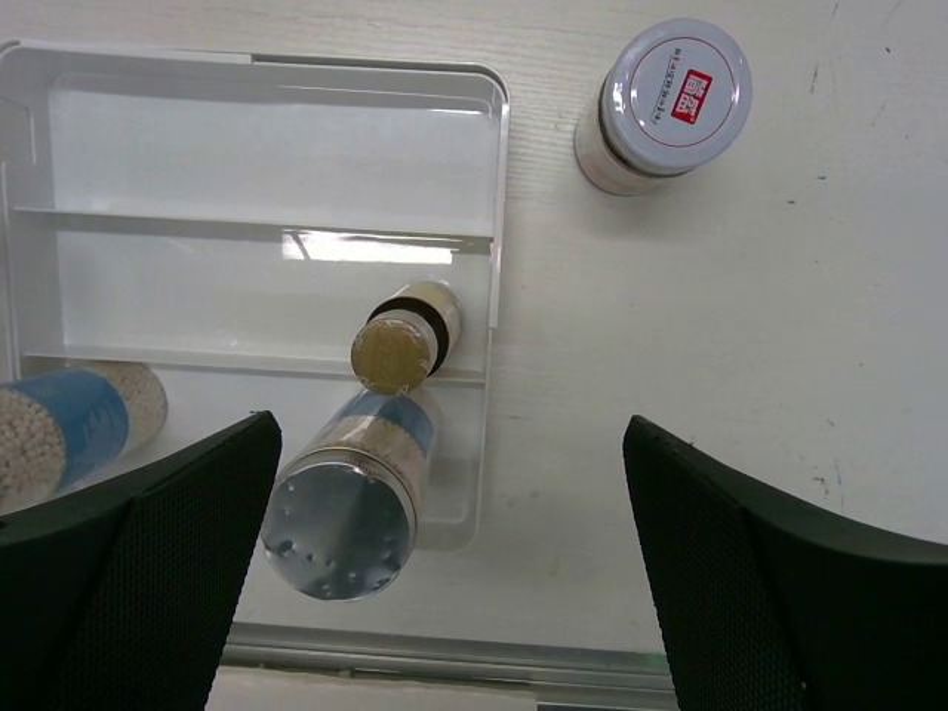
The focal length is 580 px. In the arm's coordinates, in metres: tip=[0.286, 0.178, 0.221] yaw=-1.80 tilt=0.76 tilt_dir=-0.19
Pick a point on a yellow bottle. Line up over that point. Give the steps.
Yellow bottle: pixel (397, 348)
Where the gripper would land: (475, 347)
Offset right in the picture ≈ -0.023 m
Offset up in the picture ≈ 0.014 m
Picture right, in the arm's axes = (cos(yaw), sin(yaw)) = (cos(-1.80), sin(-1.80)) = (-0.227, -0.974)
Picture up, in the arm's axes = (-sin(yaw), cos(yaw)) = (0.974, -0.227)
Move = offset right × picture right + offset up × picture up = -0.023 × (-0.227, -0.974) + 0.014 × (0.974, -0.227) = (0.019, 0.019) m
New position = tip + move = (0.286, 0.178) + (0.019, 0.019) = (0.305, 0.197) m
Distance to move = √(0.019² + 0.019²) = 0.027 m
Lined up before the move (within 0.02 m)? 0.027 ≥ 0.02, so no
